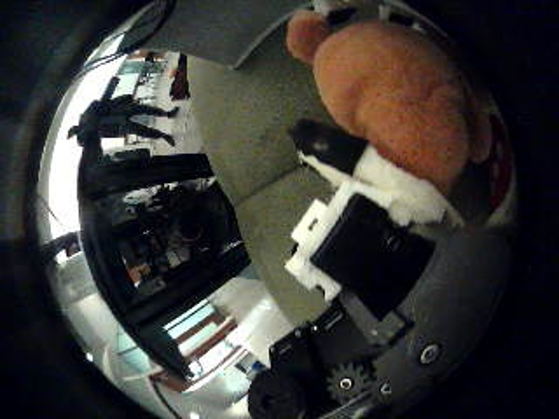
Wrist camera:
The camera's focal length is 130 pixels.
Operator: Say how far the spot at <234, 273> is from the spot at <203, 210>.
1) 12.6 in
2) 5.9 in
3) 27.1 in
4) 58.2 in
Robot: 1
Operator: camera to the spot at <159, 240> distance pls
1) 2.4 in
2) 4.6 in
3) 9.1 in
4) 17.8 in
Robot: 4
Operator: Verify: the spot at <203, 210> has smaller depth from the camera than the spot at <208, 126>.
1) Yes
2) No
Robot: 2
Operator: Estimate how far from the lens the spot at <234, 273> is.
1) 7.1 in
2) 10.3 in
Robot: 2
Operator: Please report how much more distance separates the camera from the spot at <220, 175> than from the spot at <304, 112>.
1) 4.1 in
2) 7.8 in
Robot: 1
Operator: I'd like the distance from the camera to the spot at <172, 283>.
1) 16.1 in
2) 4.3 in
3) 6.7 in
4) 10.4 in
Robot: 3
